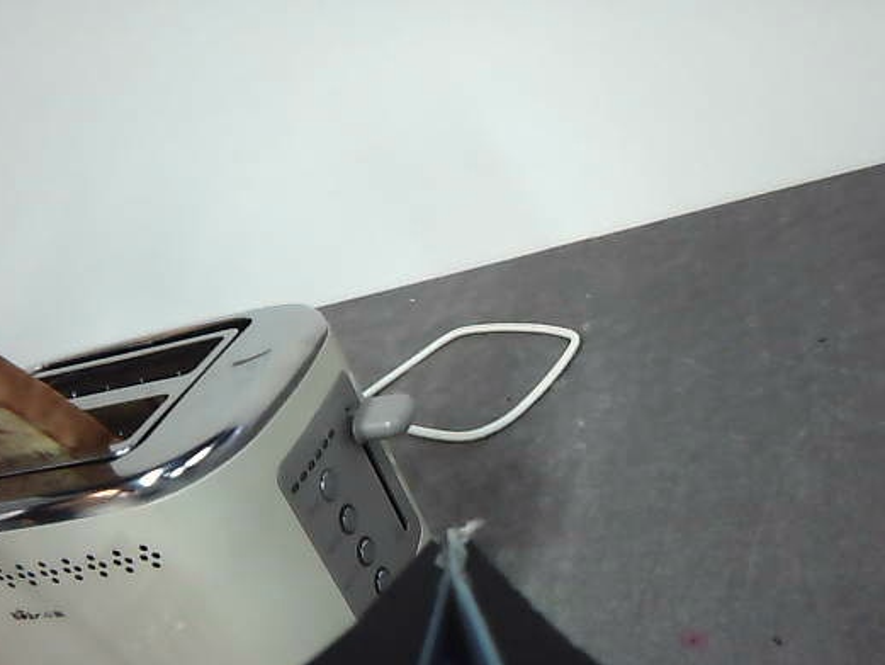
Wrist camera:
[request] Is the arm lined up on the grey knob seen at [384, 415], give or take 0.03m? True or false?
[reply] False.
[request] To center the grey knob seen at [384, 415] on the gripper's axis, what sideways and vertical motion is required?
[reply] Left: 0.037m / down: 0.063m.
